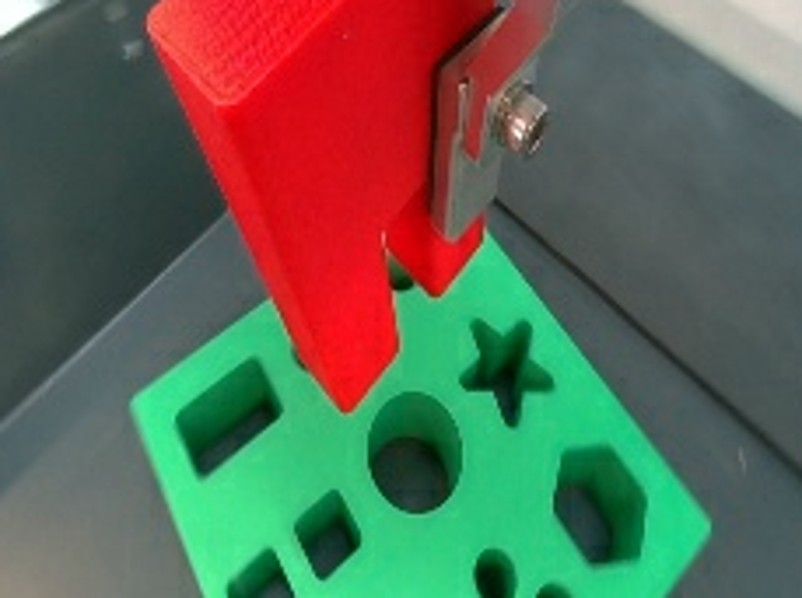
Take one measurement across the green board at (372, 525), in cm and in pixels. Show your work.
True span ~ 23.9 cm
Edges: (205, 590), (633, 425)
Span in the image = sqrt((633 - 205)**2 + (590 - 425)**2) = 459 px
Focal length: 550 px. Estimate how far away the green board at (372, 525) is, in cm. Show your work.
Depth = focal length * true span / span in the image = 550 * 23.9 / 459 = 28.6 cm
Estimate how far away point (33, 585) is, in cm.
30.3
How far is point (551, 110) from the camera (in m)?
0.415
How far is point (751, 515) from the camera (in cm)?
34.5
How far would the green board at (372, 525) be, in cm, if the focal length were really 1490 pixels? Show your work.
Depth = focal length * true span / span in the image = 1490 * 23.9 / 459 = 77.6 cm
